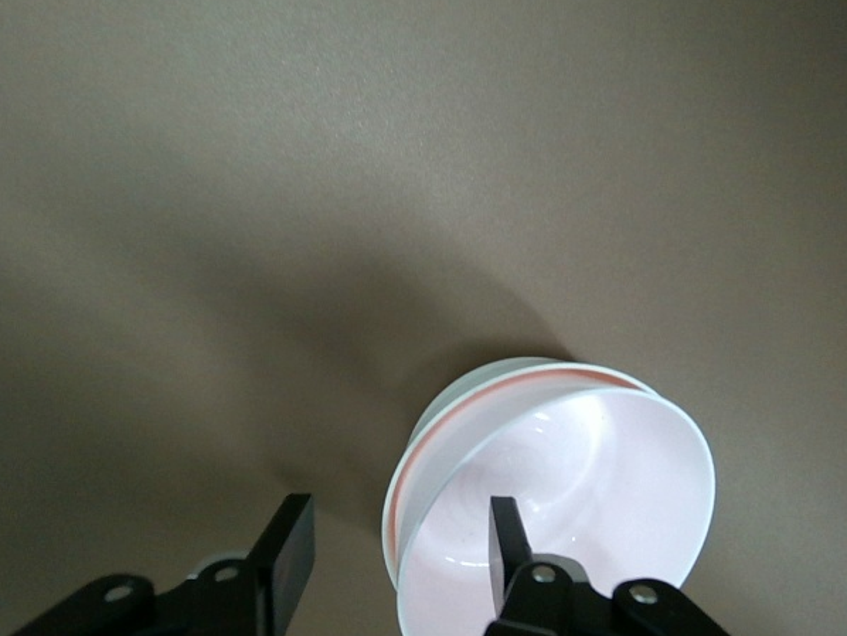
[INFO] the pink bowl at pixel (585,495) forward separation from the jaw tips along the tool axis: 6.1 cm.
[INFO] L/R of the pink bowl at pixel (585,495) w.r.t. gripper: Right.
